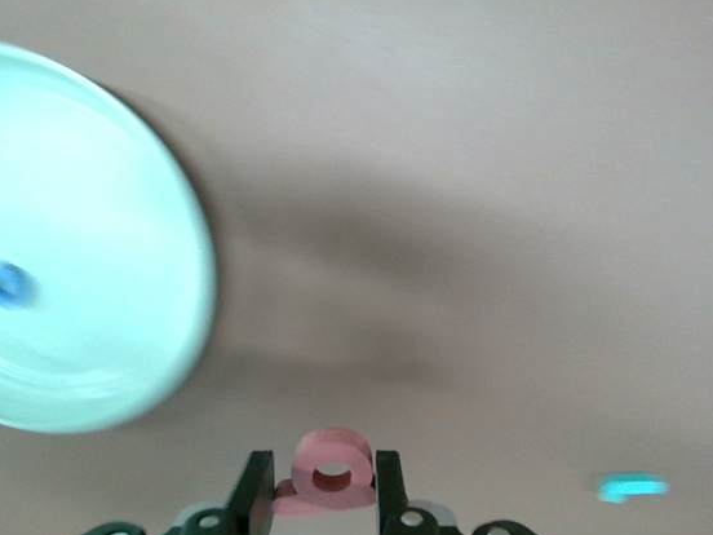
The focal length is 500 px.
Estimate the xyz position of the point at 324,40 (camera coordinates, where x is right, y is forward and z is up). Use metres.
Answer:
(-0.015, 0.242, 0.108)

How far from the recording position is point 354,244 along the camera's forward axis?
0.27 metres

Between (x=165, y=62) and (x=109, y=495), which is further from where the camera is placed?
(x=109, y=495)

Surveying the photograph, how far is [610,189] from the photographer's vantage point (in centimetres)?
25.4

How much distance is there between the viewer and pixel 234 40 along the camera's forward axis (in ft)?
0.80

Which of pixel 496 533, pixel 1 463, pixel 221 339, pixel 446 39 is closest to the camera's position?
pixel 496 533

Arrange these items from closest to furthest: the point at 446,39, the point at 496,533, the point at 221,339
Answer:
the point at 496,533
the point at 446,39
the point at 221,339

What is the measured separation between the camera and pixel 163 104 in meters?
0.25

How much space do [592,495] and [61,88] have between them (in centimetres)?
37.1

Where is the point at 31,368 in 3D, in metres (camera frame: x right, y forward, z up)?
(-0.188, 0.284, -0.059)

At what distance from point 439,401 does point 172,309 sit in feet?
0.52

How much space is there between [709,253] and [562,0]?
14.9cm

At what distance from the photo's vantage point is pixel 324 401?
292 millimetres

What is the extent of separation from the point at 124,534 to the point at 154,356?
0.18 meters

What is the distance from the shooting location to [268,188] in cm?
26.1

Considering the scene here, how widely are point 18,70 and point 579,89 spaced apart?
0.27m

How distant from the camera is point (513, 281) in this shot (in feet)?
0.88

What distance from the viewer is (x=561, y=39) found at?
237mm

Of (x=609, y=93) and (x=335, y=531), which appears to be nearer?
(x=609, y=93)

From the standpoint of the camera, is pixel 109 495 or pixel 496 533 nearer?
pixel 496 533

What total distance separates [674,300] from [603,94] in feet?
0.38

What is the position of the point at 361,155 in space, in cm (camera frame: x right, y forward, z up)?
(0.2, 25.5, 5.6)

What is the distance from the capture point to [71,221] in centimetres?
26.5
